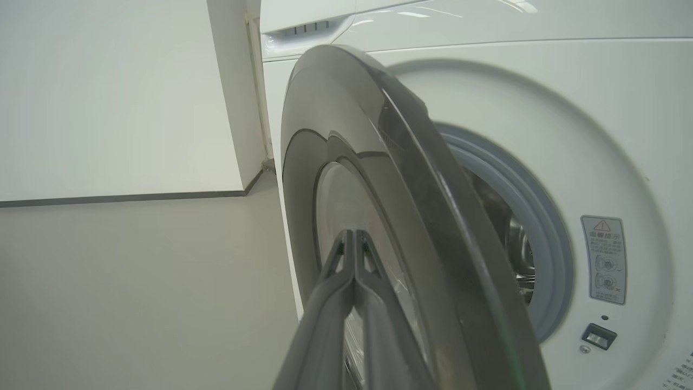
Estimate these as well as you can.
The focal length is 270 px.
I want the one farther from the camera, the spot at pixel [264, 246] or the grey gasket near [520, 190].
The spot at pixel [264, 246]

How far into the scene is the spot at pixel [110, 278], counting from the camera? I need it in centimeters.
98.0 cm

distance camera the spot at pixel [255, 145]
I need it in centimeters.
163.7 cm

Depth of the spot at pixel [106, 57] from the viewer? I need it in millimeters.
1234 mm

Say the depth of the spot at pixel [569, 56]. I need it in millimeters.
175 mm

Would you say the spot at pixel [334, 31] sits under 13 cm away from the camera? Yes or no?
No

